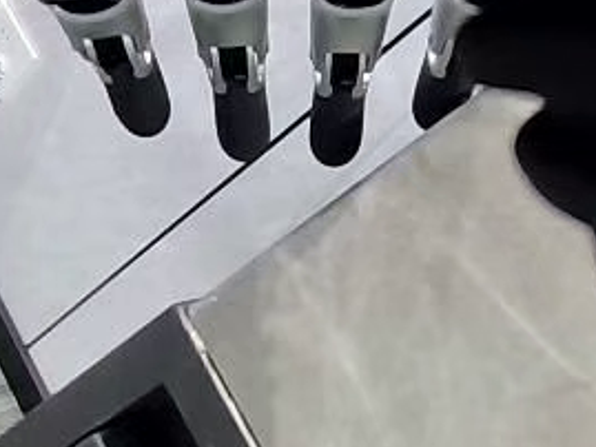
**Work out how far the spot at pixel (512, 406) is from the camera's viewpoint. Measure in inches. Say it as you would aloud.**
six inches

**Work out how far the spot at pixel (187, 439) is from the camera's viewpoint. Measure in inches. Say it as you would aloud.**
eight inches

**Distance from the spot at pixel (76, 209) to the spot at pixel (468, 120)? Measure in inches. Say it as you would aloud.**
twenty-seven inches

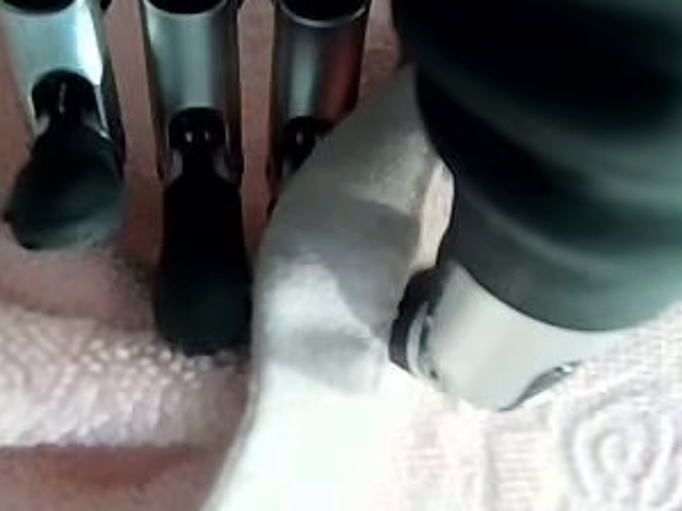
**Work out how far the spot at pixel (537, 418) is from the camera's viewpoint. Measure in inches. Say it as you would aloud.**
six inches

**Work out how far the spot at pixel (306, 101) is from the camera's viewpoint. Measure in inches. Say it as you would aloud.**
five inches

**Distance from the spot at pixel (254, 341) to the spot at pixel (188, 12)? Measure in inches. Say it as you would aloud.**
two inches

